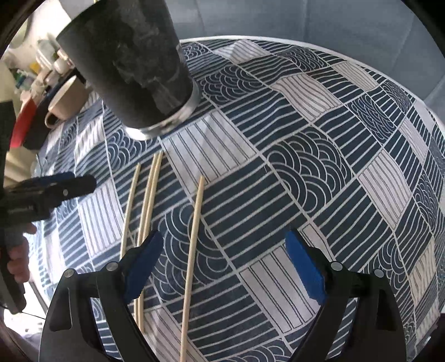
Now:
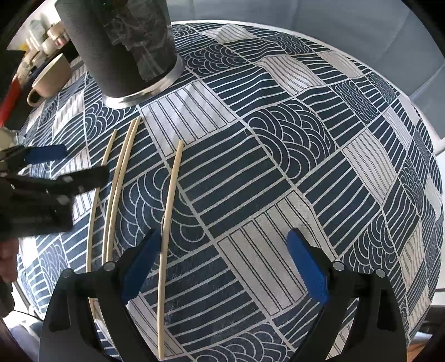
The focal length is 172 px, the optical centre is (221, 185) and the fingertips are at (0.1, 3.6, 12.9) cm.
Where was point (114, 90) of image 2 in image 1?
[133, 121]
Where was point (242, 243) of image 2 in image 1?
[260, 273]
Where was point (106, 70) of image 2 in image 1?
[122, 102]
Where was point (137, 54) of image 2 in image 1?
[153, 90]
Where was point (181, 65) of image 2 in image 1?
[198, 91]
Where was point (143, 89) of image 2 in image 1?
[162, 120]
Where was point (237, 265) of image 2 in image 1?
[255, 291]
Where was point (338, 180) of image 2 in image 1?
[352, 209]
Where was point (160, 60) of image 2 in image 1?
[176, 92]
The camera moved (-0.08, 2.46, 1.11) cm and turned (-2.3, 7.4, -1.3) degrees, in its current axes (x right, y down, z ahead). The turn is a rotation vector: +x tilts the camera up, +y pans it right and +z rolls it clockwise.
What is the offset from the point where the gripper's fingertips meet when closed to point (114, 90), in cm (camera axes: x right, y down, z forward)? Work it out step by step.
In image 1: (133, 121)
Lens distortion: too large to triangulate
Depth by eye ≈ 14.0 cm
Right of the camera ≈ -11.8 cm
Down from the camera ≈ -10.5 cm
Offset = (right, down, depth) − fingertips = (-11.8, -10.5, 14.0) − (0.1, 3.6, 12.9) = (-11.9, -14.1, 1.1) cm
Between the fingers? no
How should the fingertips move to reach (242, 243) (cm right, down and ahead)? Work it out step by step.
In image 1: (260, 273)
Lens distortion: too large to triangulate
Depth by eye ≈ 11.6 cm
Right of the camera ≈ 1.4 cm
Down from the camera ≈ 4.1 cm
Offset = (right, down, depth) − fingertips = (1.4, 4.1, 11.6) − (0.1, 3.6, 12.9) = (1.3, 0.5, -1.3) cm
Between the fingers? yes
